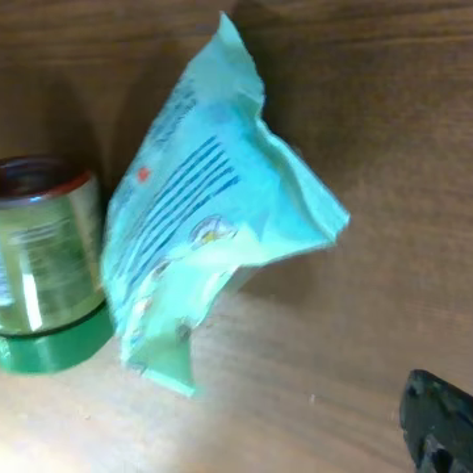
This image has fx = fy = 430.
For the fingers to point right at the green-lidded jar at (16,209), the wrist-cam view says move up.
To bring the fingertips to the teal pack, the gripper must move 1 cm to the right, 3 cm up and 4 cm forward.
The distance between the lens and the green-lidded jar is 16 cm.
Measured against the claw, the green-lidded jar lies left.
